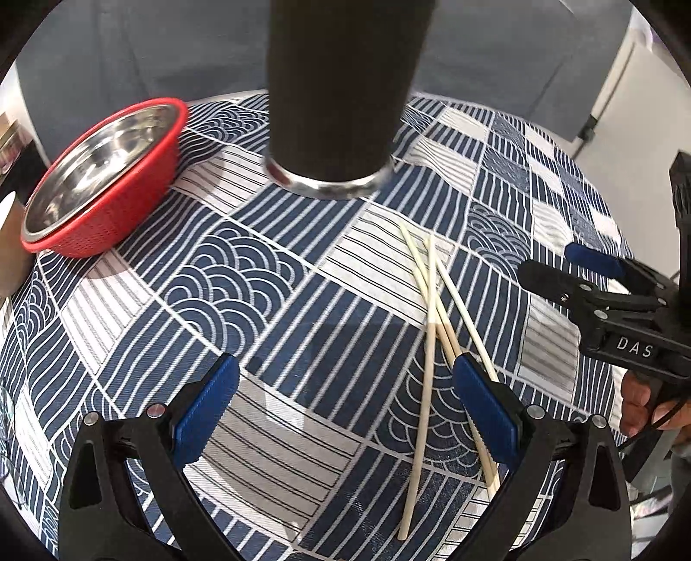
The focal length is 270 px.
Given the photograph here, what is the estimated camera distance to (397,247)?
18.0 cm

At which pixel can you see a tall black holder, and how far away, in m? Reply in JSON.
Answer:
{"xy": [337, 96], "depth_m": 0.130}

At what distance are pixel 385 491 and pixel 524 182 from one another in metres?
0.349

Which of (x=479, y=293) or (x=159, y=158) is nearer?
(x=159, y=158)

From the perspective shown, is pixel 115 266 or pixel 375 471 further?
pixel 115 266

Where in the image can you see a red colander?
(108, 185)

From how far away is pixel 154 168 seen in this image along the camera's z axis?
0.128 m

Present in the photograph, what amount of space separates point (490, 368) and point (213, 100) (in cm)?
41.9

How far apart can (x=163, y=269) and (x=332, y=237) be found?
11.8 centimetres

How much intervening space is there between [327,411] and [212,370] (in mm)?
63

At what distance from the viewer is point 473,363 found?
98 millimetres

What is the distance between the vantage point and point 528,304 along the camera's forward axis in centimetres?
17.3

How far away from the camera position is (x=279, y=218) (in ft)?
0.587

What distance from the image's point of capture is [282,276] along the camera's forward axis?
15.8 centimetres

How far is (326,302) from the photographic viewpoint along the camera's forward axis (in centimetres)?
15.3

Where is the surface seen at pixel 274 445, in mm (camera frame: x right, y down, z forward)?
(-35, 82, 112)

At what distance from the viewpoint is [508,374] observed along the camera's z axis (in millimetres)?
144

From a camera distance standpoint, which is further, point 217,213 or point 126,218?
point 217,213

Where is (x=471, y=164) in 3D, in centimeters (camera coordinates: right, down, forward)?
(14.4, -13.2, 25.4)
